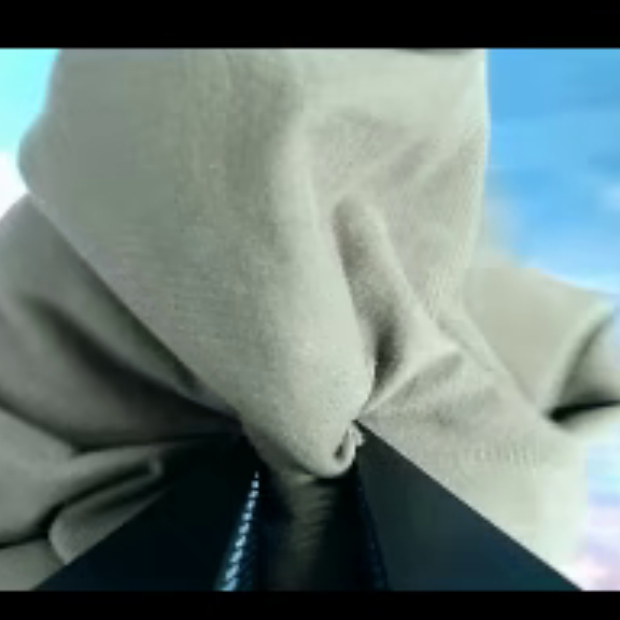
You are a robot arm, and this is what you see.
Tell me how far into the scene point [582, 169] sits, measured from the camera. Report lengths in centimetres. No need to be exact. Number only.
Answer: 33
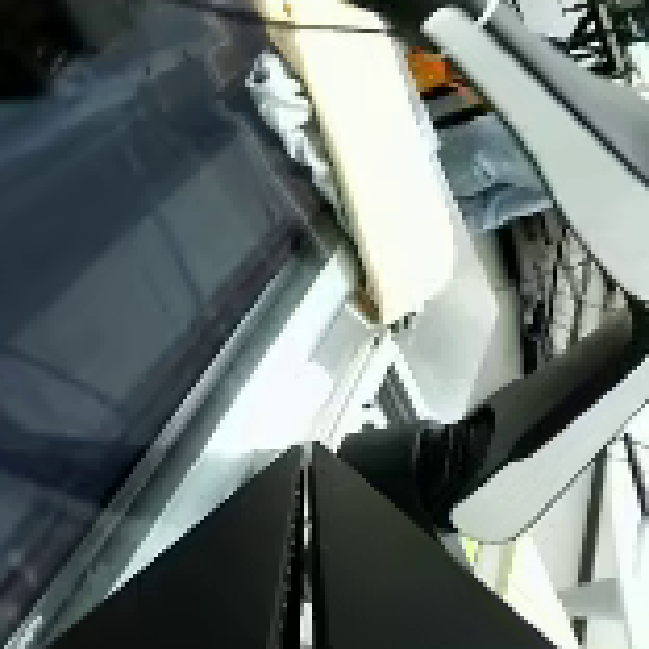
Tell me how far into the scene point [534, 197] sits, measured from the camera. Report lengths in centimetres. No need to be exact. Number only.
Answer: 224
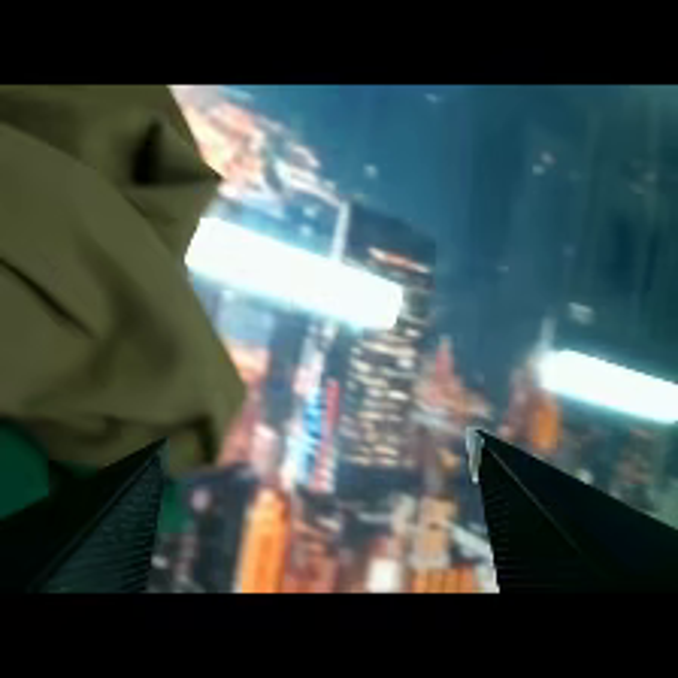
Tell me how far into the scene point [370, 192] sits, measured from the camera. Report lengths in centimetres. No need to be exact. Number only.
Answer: 42
